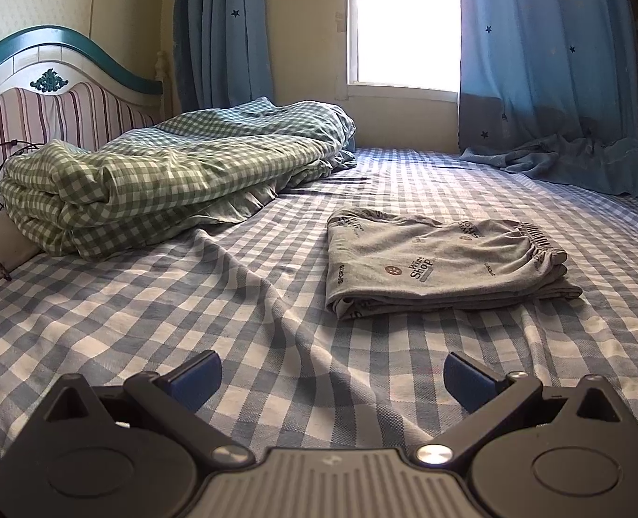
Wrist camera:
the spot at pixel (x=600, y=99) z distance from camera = 108.5 cm.
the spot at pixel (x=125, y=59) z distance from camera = 111.0 cm.
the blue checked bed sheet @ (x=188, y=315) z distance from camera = 30.2 cm.
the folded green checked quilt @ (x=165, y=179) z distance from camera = 44.0 cm.
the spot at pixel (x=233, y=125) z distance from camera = 91.2 cm.
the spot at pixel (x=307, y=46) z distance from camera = 131.1 cm.
